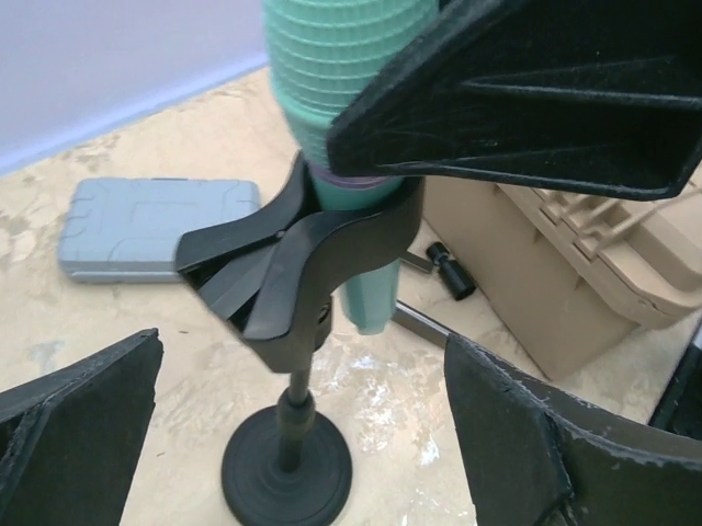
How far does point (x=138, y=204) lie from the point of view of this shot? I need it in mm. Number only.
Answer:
485
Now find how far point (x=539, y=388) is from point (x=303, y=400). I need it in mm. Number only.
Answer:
206
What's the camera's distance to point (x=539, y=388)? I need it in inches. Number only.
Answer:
4.0
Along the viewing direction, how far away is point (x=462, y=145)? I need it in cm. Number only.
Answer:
11.3
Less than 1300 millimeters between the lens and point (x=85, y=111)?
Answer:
yes
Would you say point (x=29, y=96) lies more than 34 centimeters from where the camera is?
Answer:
yes
